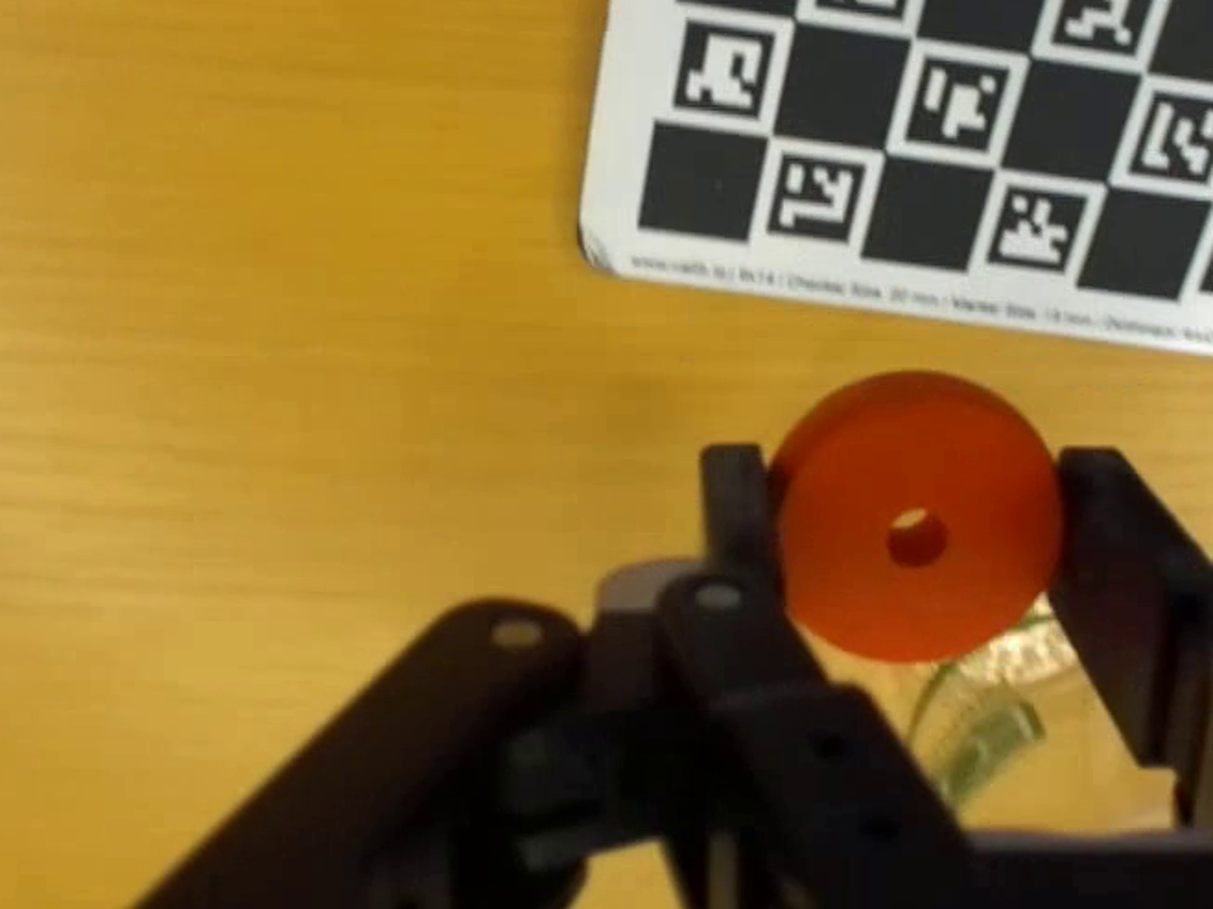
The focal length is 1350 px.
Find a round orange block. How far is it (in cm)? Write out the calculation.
Position in the image: (915, 482)
Opposite edges: (904, 374), (934, 658)
Apparent size = sqrt((934 - 904)^2 + (658 - 374)^2) = 286 px
True size: about 3.6 cm
Depth = focal length * true size / apparent size = 1350 * 3.6 / 286 = 17.0 cm
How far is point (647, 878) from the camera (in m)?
0.305
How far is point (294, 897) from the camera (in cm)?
8.8
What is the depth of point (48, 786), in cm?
28.6
